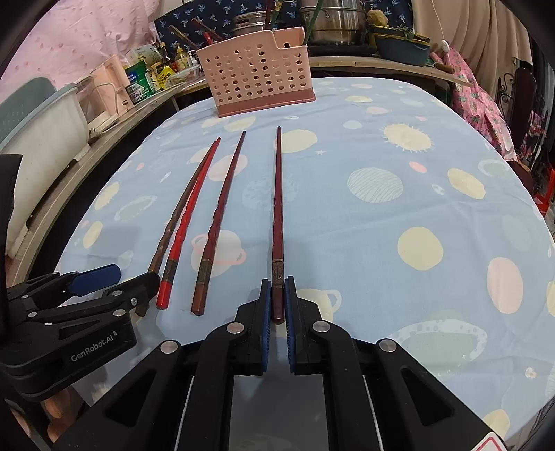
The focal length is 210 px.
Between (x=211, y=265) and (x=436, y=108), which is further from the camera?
(x=436, y=108)

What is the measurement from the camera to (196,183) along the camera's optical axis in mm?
214

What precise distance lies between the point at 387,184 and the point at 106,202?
38.1cm

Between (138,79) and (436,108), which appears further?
(138,79)

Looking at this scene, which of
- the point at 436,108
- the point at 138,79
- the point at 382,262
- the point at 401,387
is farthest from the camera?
the point at 138,79

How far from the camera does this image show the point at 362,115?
0.253 m

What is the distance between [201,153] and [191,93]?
0.554 meters

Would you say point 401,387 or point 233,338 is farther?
point 233,338

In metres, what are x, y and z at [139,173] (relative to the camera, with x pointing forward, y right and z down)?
(0.284, -0.225, -0.096)

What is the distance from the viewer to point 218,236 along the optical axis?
165 millimetres

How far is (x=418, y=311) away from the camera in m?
0.100

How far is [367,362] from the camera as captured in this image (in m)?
0.060

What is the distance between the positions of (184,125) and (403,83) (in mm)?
543

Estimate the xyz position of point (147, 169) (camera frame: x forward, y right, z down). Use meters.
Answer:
(0.282, -0.205, -0.100)

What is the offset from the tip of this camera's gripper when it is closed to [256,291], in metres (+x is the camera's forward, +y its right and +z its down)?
(0.001, -0.015, 0.000)

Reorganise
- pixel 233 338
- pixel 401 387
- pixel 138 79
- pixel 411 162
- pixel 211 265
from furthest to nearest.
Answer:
pixel 138 79, pixel 411 162, pixel 211 265, pixel 233 338, pixel 401 387

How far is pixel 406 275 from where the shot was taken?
0.115 metres

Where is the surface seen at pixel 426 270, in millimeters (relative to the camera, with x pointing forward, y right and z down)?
(113, 95, 24)

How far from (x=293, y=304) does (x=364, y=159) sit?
0.163 metres

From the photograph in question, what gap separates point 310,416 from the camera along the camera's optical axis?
0.079m

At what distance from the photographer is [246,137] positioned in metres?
0.262

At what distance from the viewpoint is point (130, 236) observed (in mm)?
193

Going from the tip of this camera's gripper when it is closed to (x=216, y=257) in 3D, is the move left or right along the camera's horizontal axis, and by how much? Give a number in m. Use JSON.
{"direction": "left", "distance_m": 0.047}

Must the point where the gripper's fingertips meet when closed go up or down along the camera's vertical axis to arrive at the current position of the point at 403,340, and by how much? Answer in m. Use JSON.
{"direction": "down", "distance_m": 0.022}

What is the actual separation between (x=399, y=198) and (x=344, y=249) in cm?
6.8

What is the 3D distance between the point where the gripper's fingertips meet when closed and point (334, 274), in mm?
35

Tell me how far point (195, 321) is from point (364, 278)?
111 millimetres
